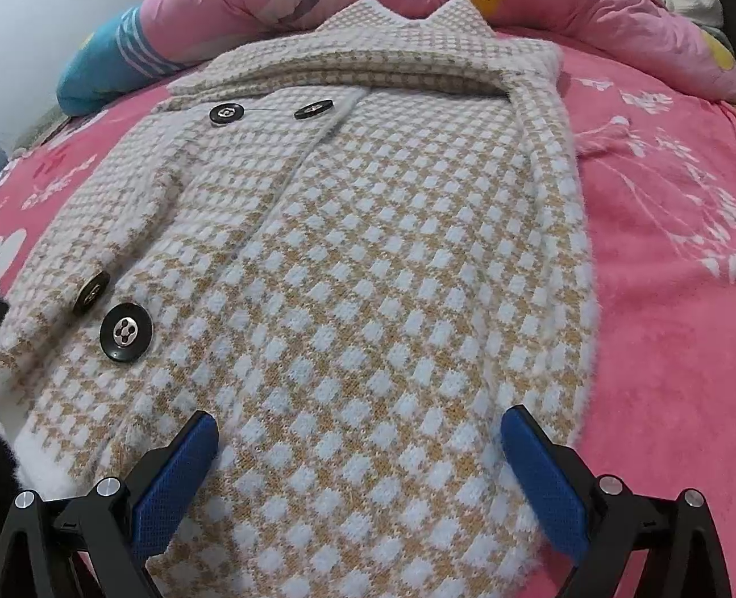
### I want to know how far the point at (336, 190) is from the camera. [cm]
16.1cm

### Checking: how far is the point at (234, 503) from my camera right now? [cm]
9.1cm

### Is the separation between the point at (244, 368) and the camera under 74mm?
no

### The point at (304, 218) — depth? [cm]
14.9cm

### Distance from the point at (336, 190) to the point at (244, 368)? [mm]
92mm

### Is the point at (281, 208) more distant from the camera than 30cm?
no

